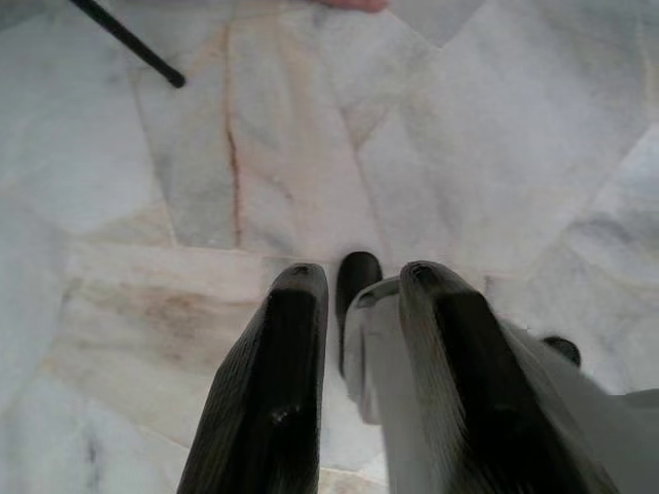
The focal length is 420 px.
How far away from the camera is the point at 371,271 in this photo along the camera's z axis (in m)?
0.633

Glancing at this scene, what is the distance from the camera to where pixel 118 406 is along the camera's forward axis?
660 mm

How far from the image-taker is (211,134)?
2.235ft

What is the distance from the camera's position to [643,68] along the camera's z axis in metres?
0.656

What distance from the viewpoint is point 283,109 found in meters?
0.677

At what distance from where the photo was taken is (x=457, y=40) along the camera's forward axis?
0.672 meters

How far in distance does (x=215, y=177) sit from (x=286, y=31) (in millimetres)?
270

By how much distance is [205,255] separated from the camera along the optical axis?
0.667m

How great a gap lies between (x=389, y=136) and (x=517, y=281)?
299mm

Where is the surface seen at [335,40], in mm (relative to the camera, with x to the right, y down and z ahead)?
(0, -344, 682)

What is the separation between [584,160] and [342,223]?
388 millimetres

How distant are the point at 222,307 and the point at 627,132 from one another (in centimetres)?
68.8

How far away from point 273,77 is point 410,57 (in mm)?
224

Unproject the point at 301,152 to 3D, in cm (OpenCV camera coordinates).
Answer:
(-5.4, -15.7, 67.0)

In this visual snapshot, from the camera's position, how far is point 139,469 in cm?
65.1

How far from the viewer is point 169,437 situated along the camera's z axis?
2.140 feet

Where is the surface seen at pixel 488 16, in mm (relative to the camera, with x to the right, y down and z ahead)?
(248, -379, 672)

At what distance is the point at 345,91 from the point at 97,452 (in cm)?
69.3
